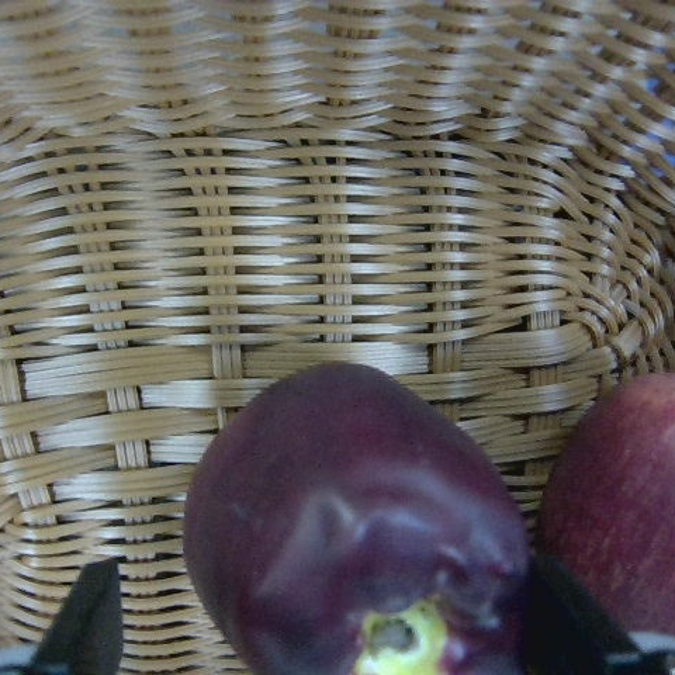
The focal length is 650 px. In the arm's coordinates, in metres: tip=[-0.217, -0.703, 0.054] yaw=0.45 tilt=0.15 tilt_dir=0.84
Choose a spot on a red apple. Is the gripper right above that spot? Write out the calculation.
Red apple: at (627, 499)
Where the gripper would land: (315, 572)
Error right in the picture ≈ 0.078 m
Error up in the picture ≈ 0.016 m
Picture right, in the arm's axes = (cos(yaw), sin(yaw)) = (cos(0.45), sin(0.45)) = (0.900, 0.435)
Picture up, in the arm's axes = (-sin(yaw), cos(yaw)) = (-0.435, 0.900)
Move = error right × picture right + error up × picture up = 0.078 × (0.900, 0.435) + 0.016 × (-0.435, 0.900) = (0.063, 0.048) m
New position = tip + move = (-0.217, -0.703) + (0.063, 0.048) = (-0.154, -0.655) m
Length of the move = √(0.063² + 0.048²) = 0.079 m
Lined up (within 0.02 m)? 0.079 ≥ 0.02, so no
